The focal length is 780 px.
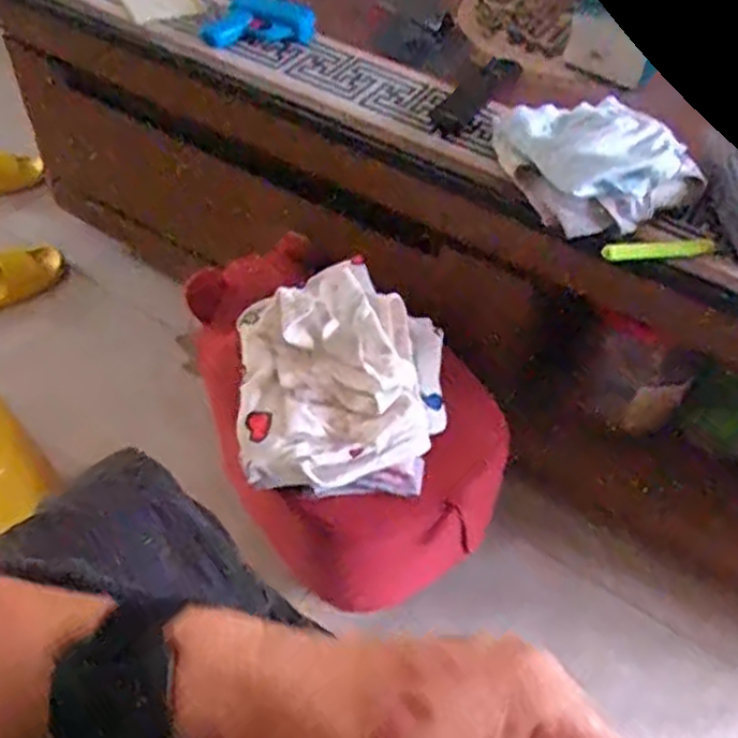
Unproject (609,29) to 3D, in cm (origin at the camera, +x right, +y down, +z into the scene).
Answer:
(25.7, -36.2, 83.7)

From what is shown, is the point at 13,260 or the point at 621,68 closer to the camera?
the point at 621,68

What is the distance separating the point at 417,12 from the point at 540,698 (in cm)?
100.3

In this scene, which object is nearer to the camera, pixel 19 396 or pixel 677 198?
pixel 677 198

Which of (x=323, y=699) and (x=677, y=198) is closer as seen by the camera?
(x=323, y=699)

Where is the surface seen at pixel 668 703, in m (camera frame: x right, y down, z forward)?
(0.310, 0.345, 0.810)

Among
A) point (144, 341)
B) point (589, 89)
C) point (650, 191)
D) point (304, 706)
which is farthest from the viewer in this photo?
point (144, 341)

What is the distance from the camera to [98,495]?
431 millimetres

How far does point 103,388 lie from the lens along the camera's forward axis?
3.590ft

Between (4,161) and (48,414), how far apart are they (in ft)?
1.477

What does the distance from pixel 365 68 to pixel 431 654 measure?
722 millimetres

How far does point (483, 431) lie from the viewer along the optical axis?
782 mm

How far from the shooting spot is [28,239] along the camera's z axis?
1140 millimetres

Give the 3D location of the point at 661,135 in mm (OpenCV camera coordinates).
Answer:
(252, -201, 677)

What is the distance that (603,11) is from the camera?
83.1cm

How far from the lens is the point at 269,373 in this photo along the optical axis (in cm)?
69.9

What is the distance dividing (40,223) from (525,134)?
76.7cm

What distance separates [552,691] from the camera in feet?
0.763

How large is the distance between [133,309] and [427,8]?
1.862 ft

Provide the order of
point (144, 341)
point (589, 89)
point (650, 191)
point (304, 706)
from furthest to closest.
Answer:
point (144, 341) > point (589, 89) > point (650, 191) > point (304, 706)

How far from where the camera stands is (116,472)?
439mm

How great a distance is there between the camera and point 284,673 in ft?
0.765

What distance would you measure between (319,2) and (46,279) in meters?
0.557
